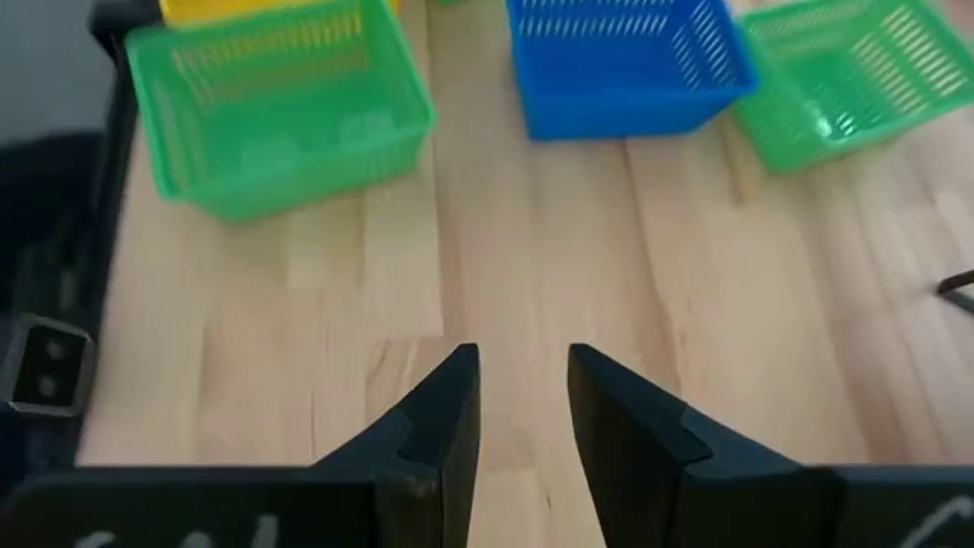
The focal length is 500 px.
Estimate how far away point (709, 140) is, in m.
0.36
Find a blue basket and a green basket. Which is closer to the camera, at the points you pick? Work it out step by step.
Blue basket: at (633, 67), depth ≈ 37.7 cm
Green basket: at (285, 105), depth ≈ 33.9 cm
Depths: 33.9 < 37.7
Answer: green basket
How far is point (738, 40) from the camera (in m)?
0.32
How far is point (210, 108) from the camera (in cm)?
32.8
